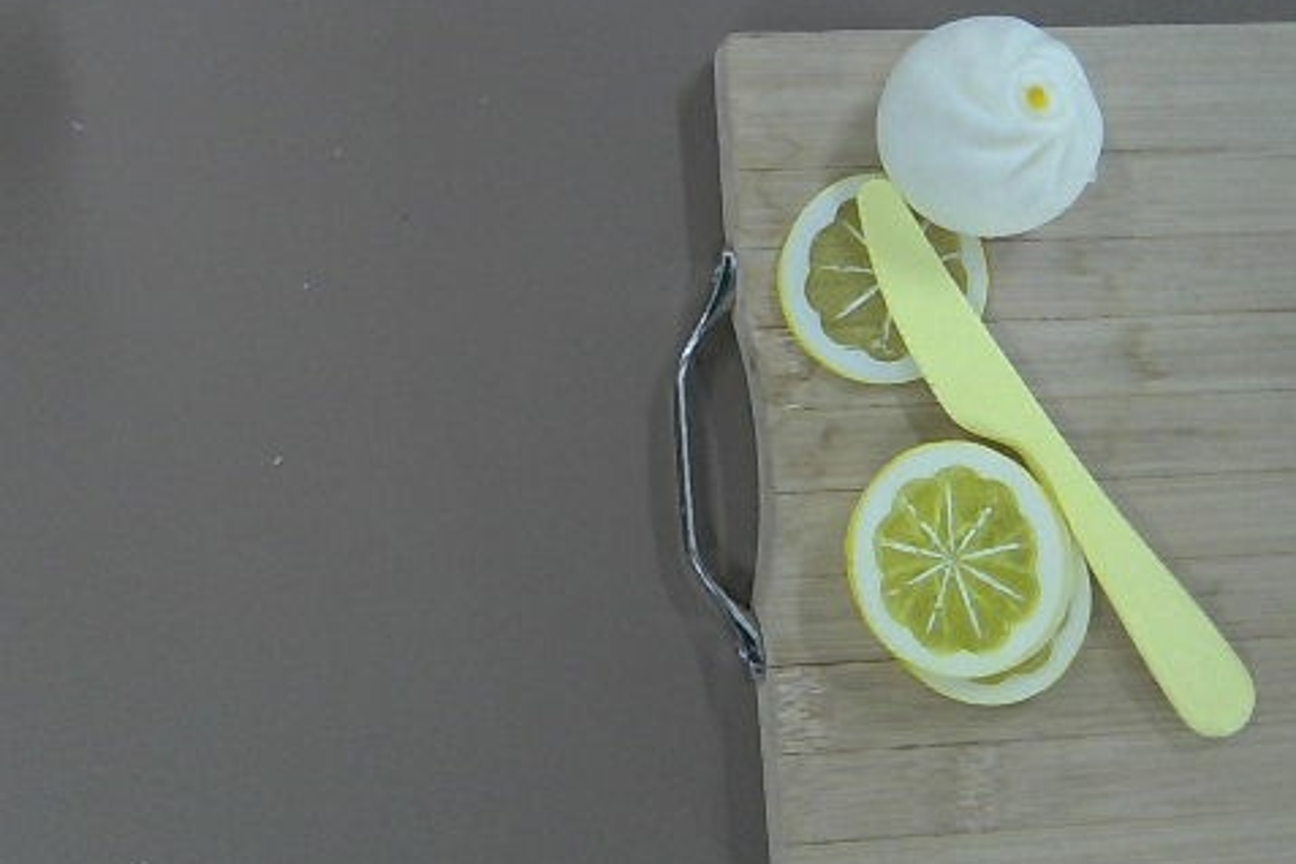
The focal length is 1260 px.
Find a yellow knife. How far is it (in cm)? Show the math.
Pixel: (1194, 664)
Endpoints: (862, 221), (1235, 729)
Size in pixels = sqrt((1235 - 862)^2 + (729 - 221)^2) = 630 px
Physical size ≈ 16.6 cm
Depth = focal length * physical size / size in pixels = 1260 * 16.6 / 630 = 33.2 cm
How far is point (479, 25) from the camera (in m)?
0.370
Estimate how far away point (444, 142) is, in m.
0.363
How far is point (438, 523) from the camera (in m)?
0.346
